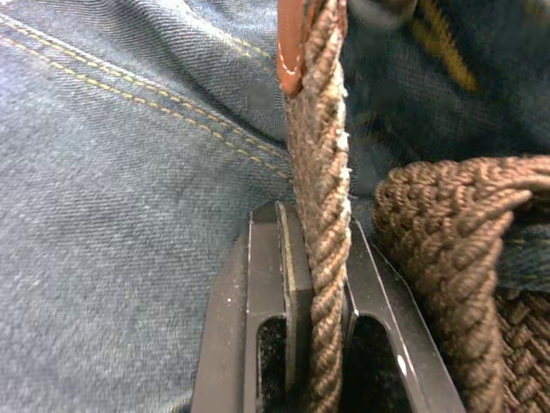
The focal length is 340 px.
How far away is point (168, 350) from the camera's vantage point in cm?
7.8

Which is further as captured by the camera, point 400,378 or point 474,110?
point 474,110

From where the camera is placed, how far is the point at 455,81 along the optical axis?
0.247ft

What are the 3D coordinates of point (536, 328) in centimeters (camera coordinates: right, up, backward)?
(5.0, -2.3, -6.3)

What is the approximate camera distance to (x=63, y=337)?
0.250ft

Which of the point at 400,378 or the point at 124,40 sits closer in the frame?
the point at 400,378

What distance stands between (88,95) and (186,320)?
7.3 centimetres

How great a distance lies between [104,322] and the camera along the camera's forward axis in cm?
7.9

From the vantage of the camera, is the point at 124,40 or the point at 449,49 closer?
the point at 449,49

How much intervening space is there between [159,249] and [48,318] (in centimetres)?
2.9

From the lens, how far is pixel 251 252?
0.215 feet

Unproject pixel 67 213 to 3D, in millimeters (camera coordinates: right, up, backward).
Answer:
(-53, -2, -86)

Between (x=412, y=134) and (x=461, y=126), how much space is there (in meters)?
0.015

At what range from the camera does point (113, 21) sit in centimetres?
10.9

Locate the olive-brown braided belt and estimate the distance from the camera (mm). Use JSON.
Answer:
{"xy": [320, 171], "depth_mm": 57}

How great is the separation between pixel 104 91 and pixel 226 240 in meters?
0.060

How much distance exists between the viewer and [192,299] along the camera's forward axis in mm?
84

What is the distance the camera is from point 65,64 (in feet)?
0.342
